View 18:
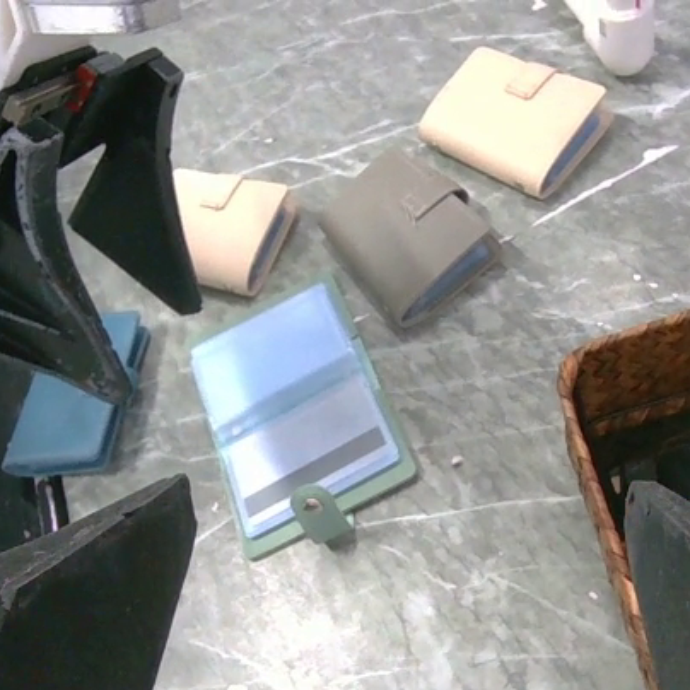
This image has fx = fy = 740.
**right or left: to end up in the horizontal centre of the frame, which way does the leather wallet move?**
Left

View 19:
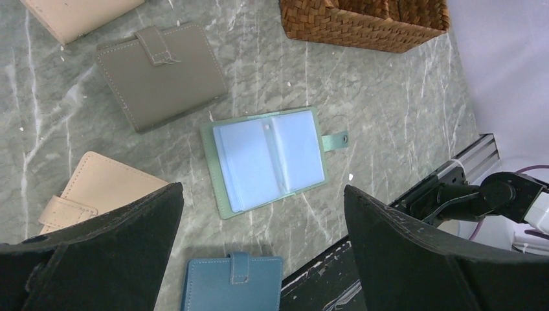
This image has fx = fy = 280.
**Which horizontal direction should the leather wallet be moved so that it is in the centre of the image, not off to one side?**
Right

